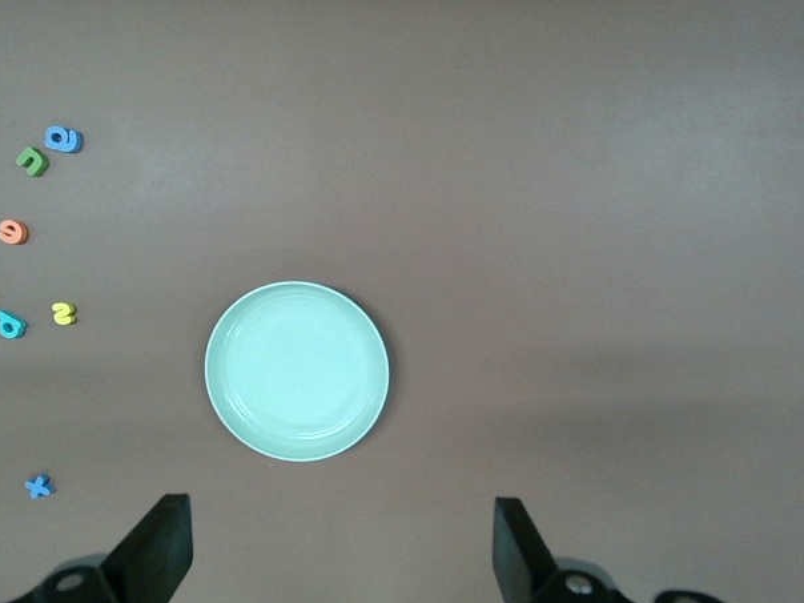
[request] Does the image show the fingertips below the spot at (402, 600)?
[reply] No
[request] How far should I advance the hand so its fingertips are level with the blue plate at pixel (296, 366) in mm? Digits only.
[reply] 409
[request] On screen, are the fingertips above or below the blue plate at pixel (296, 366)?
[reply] Below
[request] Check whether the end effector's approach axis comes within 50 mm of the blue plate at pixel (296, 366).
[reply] No
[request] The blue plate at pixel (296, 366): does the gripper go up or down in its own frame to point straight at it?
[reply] down
